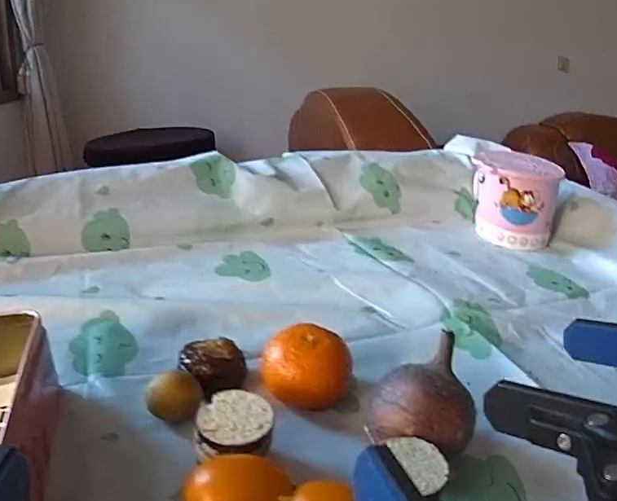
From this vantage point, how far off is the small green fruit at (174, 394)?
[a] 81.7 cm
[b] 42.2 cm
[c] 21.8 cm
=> c
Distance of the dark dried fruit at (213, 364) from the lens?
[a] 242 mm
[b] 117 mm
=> a
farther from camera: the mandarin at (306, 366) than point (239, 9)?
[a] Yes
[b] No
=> b
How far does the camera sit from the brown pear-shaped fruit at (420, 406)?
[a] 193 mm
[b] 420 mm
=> a
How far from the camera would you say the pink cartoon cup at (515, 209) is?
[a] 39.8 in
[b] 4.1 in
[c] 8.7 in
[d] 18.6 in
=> d
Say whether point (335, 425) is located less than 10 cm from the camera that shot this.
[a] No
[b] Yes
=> a
